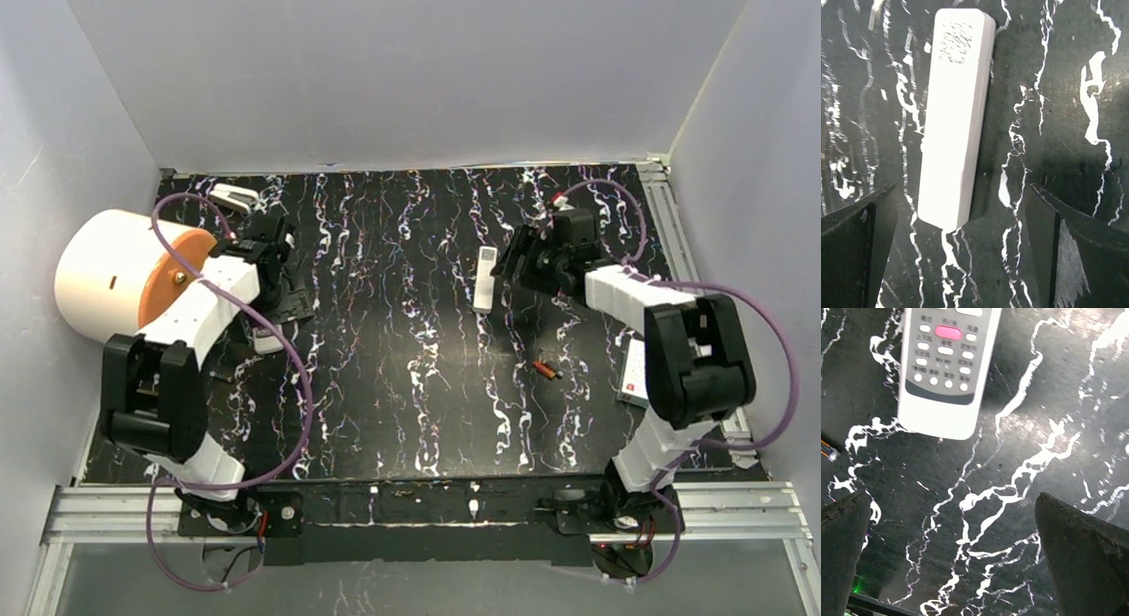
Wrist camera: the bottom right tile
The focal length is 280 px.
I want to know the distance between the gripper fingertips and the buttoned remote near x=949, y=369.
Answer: approximately 78 millimetres
